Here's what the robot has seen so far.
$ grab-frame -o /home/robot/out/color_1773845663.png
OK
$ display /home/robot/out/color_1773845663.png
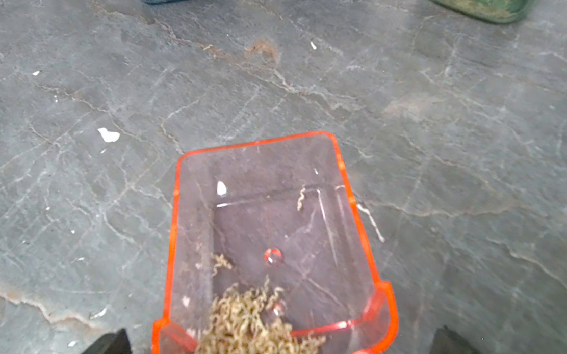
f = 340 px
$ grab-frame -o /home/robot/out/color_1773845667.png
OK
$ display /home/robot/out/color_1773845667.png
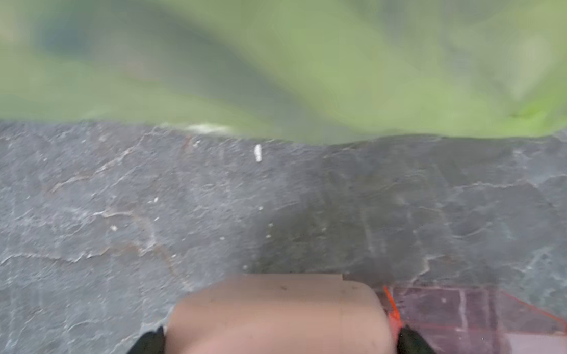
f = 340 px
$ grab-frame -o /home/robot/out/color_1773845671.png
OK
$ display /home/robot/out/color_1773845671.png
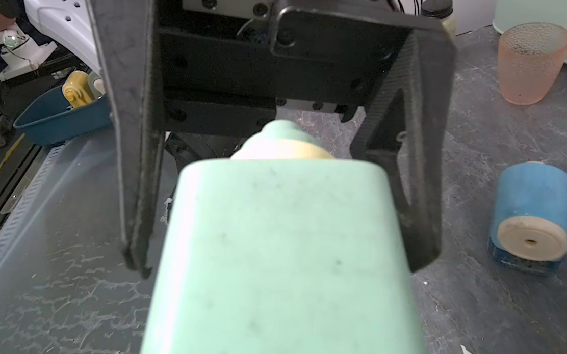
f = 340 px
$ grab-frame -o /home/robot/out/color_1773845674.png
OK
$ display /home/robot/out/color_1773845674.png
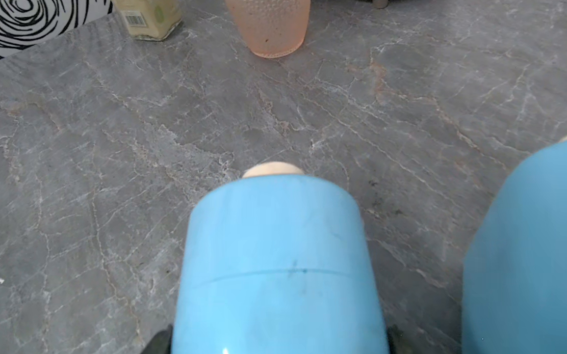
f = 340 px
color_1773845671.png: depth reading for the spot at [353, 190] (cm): 7.5
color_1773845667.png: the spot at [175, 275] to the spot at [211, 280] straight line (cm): 2.0
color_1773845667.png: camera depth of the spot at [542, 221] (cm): 15.7
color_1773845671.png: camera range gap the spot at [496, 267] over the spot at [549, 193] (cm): 5.8
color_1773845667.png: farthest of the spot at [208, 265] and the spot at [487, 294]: spot at [208, 265]
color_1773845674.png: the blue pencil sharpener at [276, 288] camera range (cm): 8.1
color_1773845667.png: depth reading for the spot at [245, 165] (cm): 18.6
